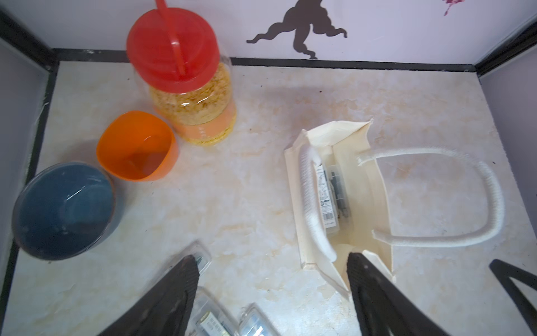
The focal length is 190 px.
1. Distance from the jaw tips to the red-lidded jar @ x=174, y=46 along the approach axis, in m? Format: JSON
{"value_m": 0.159}
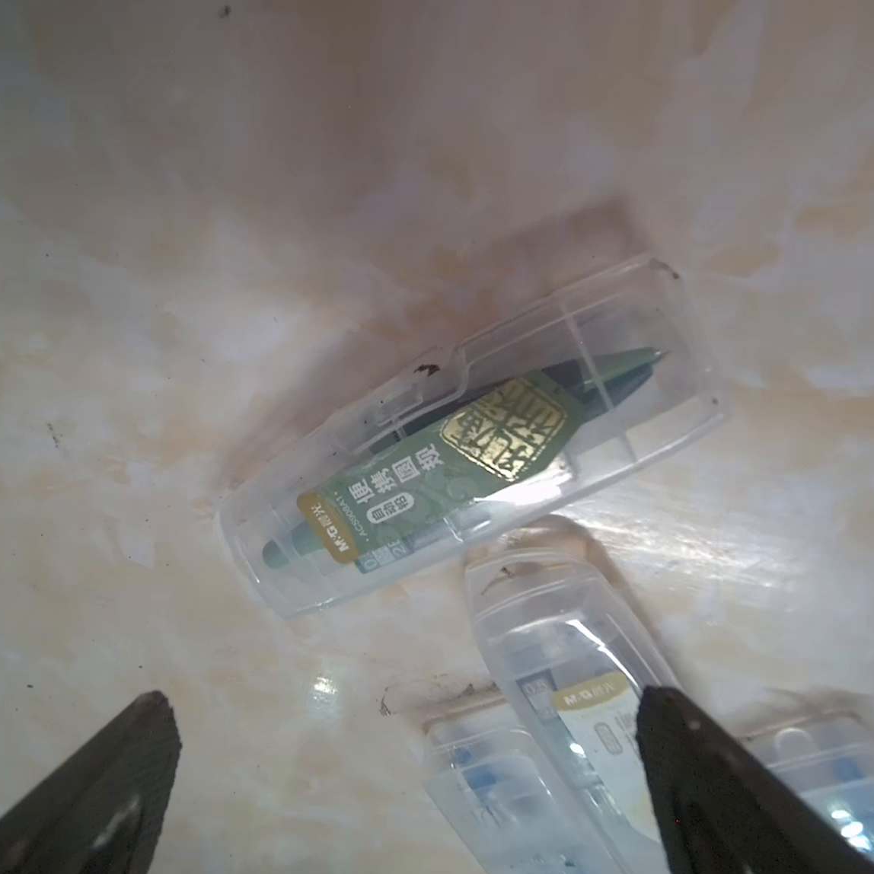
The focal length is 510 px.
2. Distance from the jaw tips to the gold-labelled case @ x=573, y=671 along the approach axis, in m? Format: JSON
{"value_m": 0.050}
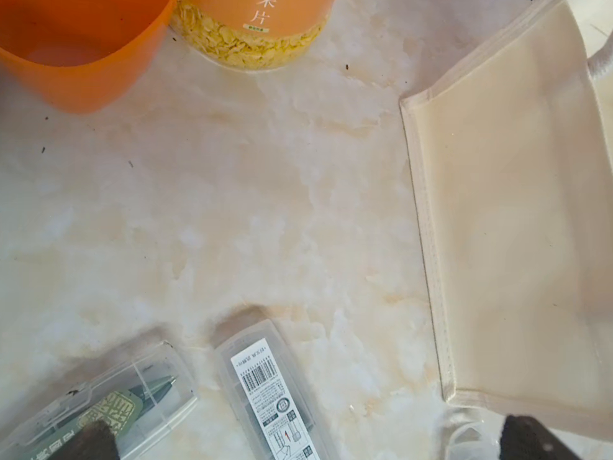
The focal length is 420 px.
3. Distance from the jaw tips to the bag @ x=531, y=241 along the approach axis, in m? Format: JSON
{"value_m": 0.164}
